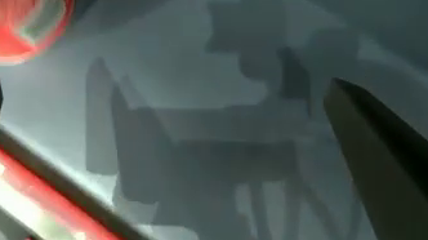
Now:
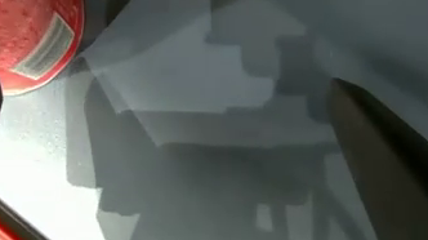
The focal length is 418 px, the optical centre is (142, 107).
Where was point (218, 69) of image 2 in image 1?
[207, 28]
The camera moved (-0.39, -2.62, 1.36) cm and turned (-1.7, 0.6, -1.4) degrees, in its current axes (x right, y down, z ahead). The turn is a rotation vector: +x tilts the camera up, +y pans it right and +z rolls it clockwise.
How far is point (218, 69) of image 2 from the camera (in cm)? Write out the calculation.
Match in image 1: (207, 28)
Lens distortion: small
Corrected for the turn = (207, 28) rotated by (1.7, -0.6, 1.4) degrees = (205, 17)
Disparity in y = 17 − 69 = -52 px
Pixels from centre = 17 − 107 = -90 px
Depth = (focal length × move down − pixels from centre × move ahead) ÷ disparity = (418 × (-2.62) − (-90) × 1.36) ÷ (-52) = (-1095.16 − (-122.4)) ÷ (-52) = -972.76 ÷ (-52) = 18.7 cm
